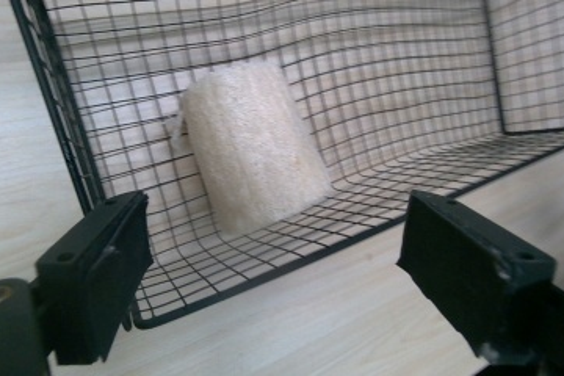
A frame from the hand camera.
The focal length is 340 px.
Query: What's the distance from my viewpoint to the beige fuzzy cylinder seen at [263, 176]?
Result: 15.8 cm.
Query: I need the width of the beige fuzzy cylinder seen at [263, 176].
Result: 5.4 cm.
